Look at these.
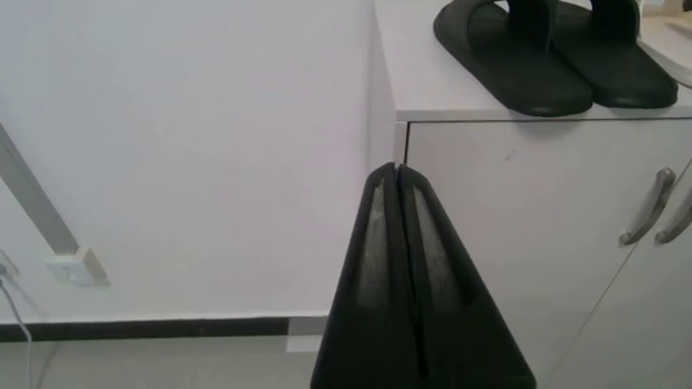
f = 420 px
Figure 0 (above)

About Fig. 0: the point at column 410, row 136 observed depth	342 mm.
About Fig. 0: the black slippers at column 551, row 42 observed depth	399 mm.
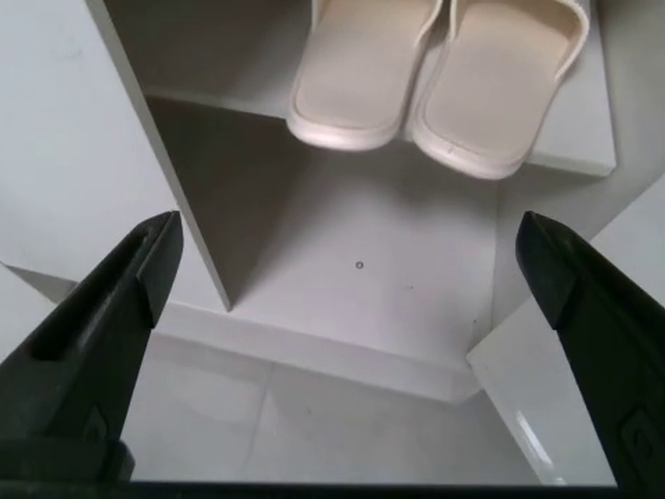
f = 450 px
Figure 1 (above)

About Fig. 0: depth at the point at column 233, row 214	808 mm.
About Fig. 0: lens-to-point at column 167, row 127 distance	687 mm.
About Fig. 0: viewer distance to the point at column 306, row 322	1035 mm.
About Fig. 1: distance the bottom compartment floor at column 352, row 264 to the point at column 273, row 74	228 mm.
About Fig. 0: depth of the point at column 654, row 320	560 mm.
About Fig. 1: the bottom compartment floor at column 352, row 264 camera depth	488 mm.
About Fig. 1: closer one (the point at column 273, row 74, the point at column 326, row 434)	The point at column 273, row 74.
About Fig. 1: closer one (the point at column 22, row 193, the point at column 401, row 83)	The point at column 401, row 83.
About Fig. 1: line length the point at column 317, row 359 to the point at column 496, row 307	241 mm.
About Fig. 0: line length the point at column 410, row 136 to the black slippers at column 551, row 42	187 mm.
